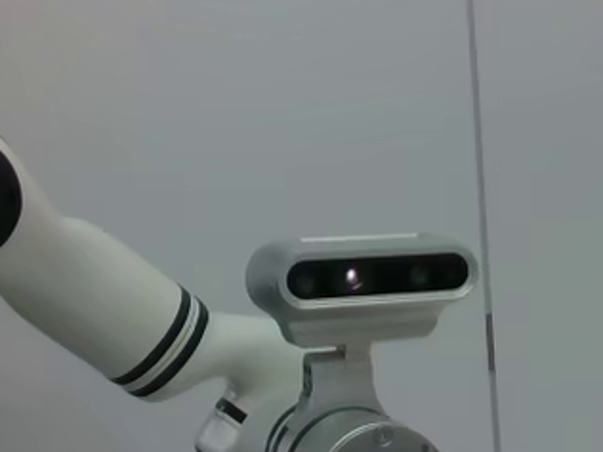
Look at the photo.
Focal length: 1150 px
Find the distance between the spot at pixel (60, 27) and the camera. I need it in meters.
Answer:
0.854
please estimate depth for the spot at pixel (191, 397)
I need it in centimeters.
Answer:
84.0
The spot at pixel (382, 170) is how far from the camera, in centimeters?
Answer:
85.7
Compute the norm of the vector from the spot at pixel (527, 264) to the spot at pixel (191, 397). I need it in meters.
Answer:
0.266
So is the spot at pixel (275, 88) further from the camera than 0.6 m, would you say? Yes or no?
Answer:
yes
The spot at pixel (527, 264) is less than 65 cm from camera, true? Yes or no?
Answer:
no
